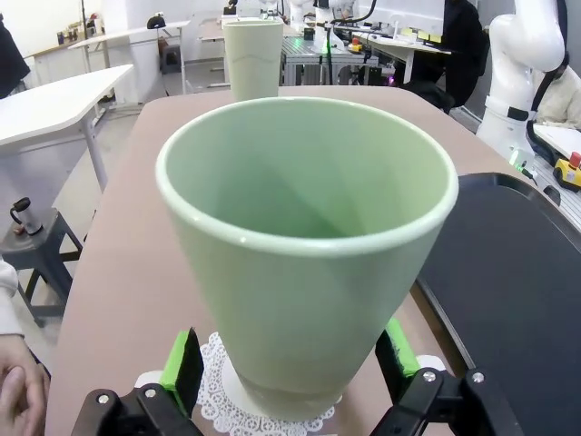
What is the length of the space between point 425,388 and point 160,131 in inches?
19.57

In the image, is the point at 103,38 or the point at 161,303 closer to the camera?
the point at 161,303

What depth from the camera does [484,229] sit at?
306 mm

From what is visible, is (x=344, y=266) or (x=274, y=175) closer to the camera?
(x=344, y=266)

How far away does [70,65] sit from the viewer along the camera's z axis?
2844mm

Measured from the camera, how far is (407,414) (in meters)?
0.079

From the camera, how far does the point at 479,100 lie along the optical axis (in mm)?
3102

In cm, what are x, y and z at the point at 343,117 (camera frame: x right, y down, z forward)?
(2.0, -3.7, 11.2)

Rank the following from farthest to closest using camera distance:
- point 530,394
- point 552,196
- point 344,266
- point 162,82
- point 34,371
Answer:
point 162,82 > point 552,196 > point 34,371 > point 530,394 > point 344,266

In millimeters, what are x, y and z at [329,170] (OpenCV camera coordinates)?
(15, -19, 122)

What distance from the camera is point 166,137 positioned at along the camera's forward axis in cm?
45.9

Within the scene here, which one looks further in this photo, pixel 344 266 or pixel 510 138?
pixel 510 138

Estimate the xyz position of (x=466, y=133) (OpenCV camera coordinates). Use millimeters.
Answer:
(316, -156, 514)

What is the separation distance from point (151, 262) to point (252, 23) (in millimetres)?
330

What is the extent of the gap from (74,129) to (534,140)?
1.429 metres

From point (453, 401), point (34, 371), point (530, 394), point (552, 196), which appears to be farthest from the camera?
point (552, 196)

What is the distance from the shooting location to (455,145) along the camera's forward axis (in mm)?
469

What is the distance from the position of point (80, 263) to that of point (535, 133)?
1.193m

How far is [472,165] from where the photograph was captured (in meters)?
0.418

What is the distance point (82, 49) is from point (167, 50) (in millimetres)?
1158

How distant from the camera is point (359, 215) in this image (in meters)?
0.122

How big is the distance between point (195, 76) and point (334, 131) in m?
4.550

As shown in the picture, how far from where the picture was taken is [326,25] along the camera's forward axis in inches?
67.07
